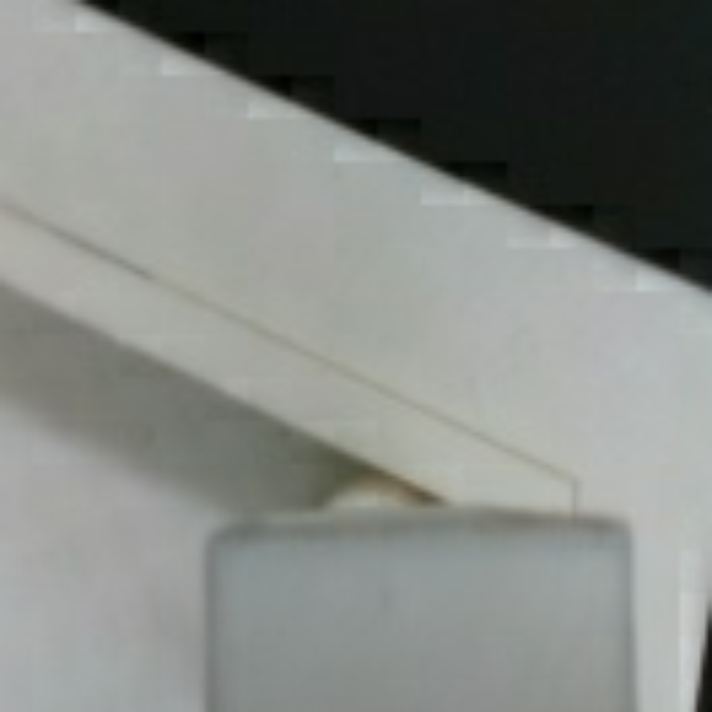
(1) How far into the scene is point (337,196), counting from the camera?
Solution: 13.0 cm
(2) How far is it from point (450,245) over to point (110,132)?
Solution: 5.4 cm
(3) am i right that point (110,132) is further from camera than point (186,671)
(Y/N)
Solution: N
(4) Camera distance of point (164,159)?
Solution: 13.2 cm
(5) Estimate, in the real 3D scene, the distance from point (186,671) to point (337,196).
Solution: 6.2 cm
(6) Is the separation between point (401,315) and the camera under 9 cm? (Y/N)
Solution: N
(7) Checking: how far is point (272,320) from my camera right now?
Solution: 13.1 cm
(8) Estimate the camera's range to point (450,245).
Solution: 12.8 cm
